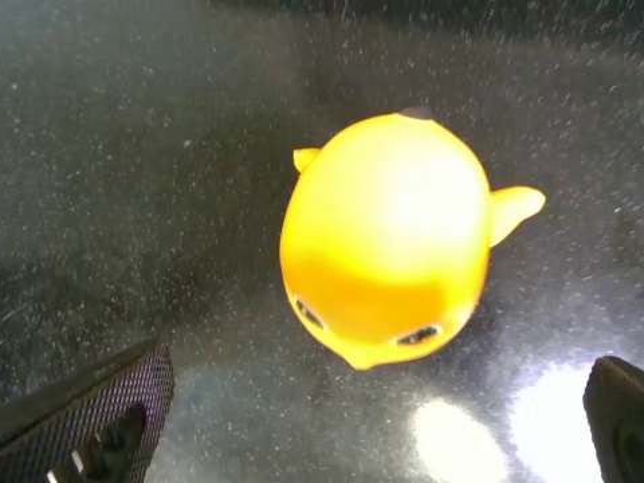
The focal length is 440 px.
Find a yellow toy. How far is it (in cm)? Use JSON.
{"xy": [395, 223], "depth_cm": 10.5}
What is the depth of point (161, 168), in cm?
26.5
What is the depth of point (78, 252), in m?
0.27
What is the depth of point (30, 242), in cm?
27.7
